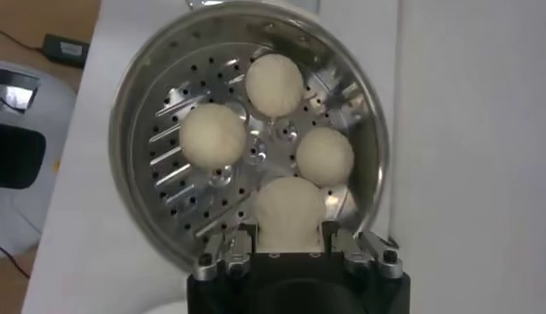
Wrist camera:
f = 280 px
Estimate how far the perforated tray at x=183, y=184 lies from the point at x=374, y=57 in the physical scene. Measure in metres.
0.504 metres
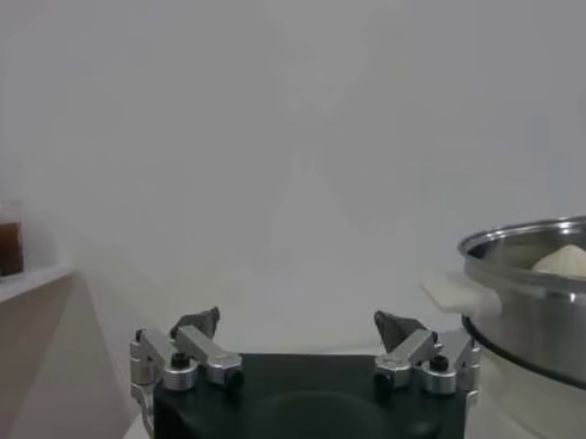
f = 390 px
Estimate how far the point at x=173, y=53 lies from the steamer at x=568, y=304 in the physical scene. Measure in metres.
0.652 metres
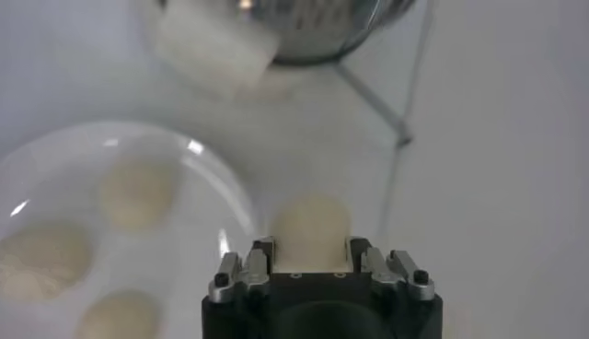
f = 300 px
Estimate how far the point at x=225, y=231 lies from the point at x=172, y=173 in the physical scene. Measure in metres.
0.103 metres
